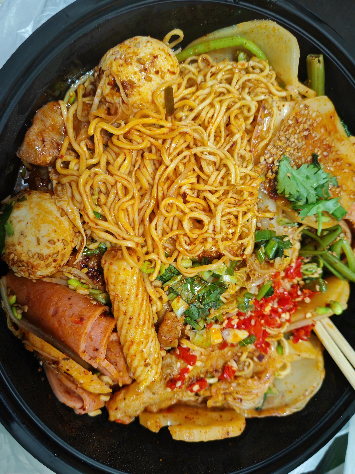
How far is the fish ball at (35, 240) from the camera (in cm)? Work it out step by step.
Opposite edges: (36, 191), (36, 279)
Actual size ≈ 3.9 cm
Apparent size = 279 - 191 = 88 px
Focal length ≈ 370 px
Distance = focal length · actual size / apparent size = 370 · 3.9 / 88 = 16.4 cm
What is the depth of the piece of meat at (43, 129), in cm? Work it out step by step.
Opposite edges: (58, 101), (30, 163)
Actual size ≈ 3.2 cm
Apparent size = √((58 - 30)² + (163 - 101)²) = 68 px
Distance = focal length · actual size / apparent size = 370 · 3.2 / 68 = 17.4 cm
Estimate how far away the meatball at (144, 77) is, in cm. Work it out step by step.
Opposite edges: (98, 68), (179, 68)
Actual size ≈ 3.7 cm
Apparent size = 179 - 98 = 81 px
Distance = focal length · actual size / apparent size = 370 · 3.7 / 81 = 16.9 cm
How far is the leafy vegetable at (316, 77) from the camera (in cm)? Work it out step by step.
Opposite edges: (314, 54), (317, 96)
Actual size ≈ 2.3 cm
Apparent size = √((317 - 314)² + (96 - 54)²) = 42 px
Distance = focal length · actual size / apparent size = 370 · 2.3 / 42 = 20.3 cm
